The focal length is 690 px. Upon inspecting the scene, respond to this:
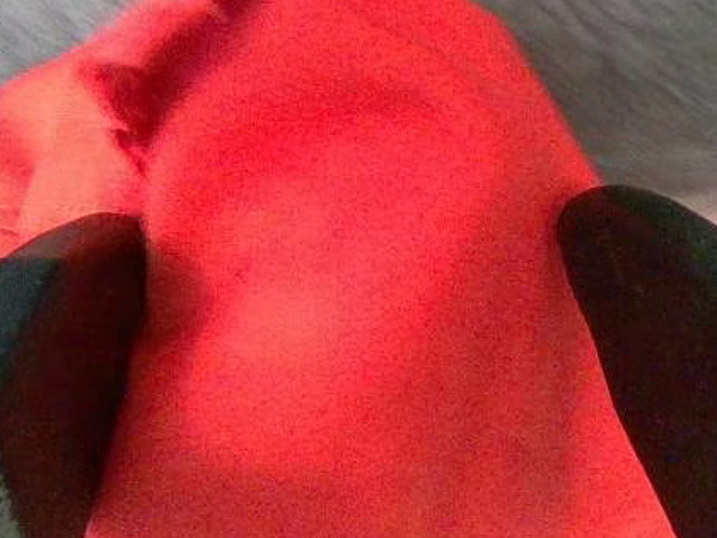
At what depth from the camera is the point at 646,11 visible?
96mm

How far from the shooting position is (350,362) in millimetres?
84

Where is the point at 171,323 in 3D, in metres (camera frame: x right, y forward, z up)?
(-0.025, 0.090, -0.007)

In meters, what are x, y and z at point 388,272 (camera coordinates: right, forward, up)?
(0.003, 0.085, 0.000)

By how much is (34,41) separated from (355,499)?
0.390 feet

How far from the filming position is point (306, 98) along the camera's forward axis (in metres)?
0.086

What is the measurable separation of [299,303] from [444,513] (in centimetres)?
3.2

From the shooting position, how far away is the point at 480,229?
90 mm

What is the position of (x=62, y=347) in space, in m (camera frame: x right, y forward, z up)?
(-0.031, 0.071, -0.008)

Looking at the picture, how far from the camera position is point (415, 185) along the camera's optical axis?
3.39 inches

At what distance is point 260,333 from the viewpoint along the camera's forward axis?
0.086 meters

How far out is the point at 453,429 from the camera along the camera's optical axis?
0.293 feet

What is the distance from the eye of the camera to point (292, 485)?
0.271ft

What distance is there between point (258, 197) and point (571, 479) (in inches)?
2.32

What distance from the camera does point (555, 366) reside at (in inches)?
3.82

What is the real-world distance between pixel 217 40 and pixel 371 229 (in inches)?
1.24

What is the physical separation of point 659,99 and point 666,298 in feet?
0.141

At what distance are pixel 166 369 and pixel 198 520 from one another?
0.018 m
